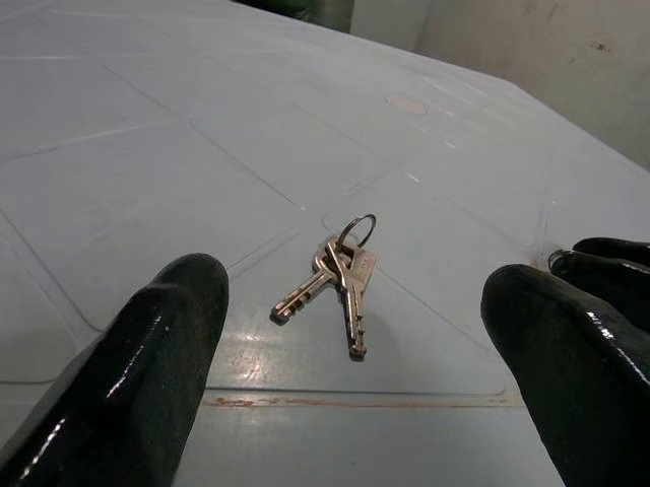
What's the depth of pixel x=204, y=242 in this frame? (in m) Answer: 0.168 m.
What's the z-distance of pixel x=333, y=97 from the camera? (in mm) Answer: 393 mm.
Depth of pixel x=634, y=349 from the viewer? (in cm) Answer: 6.3 cm.
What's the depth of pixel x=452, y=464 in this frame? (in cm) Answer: 12.1 cm.
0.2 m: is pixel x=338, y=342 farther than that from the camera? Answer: No.
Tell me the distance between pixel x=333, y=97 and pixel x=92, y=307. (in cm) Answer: 31.8 cm.
